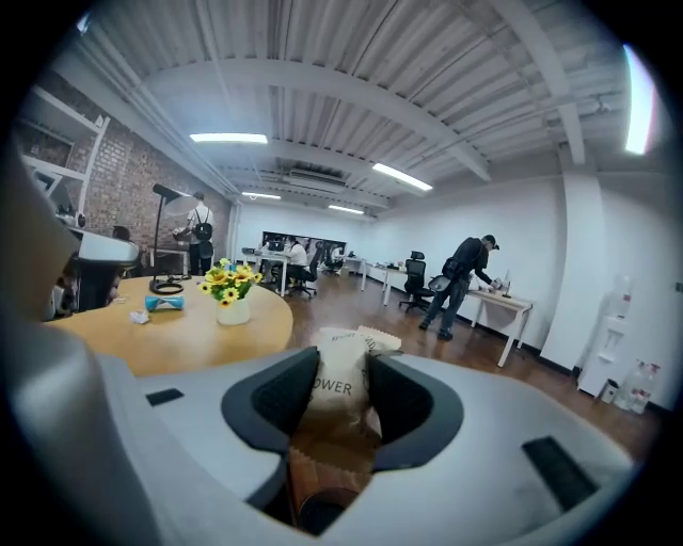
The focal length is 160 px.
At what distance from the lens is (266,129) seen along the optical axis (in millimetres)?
2138

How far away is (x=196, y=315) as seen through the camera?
41.9 centimetres

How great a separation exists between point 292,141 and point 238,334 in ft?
11.508

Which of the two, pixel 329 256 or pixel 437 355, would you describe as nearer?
pixel 437 355

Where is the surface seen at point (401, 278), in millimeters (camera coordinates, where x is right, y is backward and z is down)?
(1768, -4600, 187)

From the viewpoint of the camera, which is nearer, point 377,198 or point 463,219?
point 463,219

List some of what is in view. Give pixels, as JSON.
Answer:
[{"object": "beige packet", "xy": [343, 379]}]

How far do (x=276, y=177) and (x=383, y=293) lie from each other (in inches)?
173.06

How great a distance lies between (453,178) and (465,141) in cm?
133.0

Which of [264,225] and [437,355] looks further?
[264,225]

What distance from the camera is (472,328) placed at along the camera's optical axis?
2261 mm

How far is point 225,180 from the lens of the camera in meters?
3.583

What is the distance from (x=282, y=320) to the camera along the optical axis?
0.512 meters

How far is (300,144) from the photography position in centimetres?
260.2

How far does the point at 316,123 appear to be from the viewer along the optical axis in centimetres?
201.0

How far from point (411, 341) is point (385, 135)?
10.257ft

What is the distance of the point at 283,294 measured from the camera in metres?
2.919

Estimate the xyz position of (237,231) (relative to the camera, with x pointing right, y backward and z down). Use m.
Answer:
(-3.618, -4.977, -1.412)
